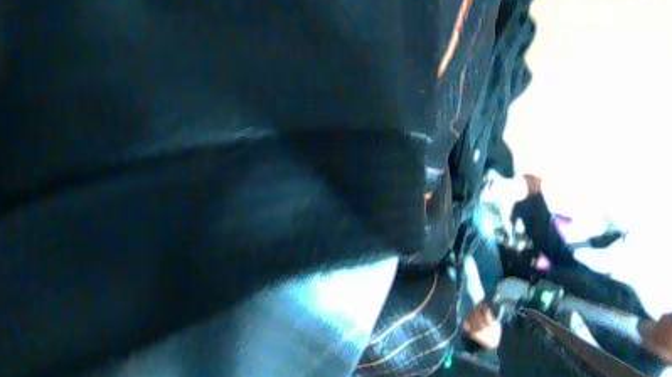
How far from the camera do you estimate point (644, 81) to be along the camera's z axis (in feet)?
3.005

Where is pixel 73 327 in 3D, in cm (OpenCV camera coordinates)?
(-3.4, 1.8, 6.9)

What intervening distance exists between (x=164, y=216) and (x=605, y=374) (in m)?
0.061

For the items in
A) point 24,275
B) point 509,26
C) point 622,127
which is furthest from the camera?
point 622,127

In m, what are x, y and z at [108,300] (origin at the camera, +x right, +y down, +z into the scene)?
(-0.030, 0.015, 0.071)

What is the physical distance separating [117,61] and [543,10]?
930mm

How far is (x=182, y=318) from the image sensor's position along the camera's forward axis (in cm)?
7.7

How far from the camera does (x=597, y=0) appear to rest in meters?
0.852

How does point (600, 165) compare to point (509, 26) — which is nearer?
point (509, 26)

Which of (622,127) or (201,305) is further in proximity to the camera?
(622,127)

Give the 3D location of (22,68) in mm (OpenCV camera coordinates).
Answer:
(-39, -15, 64)

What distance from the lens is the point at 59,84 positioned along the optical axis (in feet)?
0.216

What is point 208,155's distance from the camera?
78mm

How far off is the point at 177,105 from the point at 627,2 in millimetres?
939

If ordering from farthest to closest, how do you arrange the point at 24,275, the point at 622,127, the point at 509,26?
the point at 622,127 → the point at 509,26 → the point at 24,275

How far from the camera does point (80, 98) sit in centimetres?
6.7

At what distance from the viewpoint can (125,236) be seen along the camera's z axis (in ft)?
0.238

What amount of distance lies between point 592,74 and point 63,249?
3.275 ft

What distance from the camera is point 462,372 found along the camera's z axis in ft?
1.759

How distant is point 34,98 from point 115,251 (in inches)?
0.88

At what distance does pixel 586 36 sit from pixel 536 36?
2.96 inches

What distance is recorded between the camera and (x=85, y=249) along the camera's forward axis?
0.070m
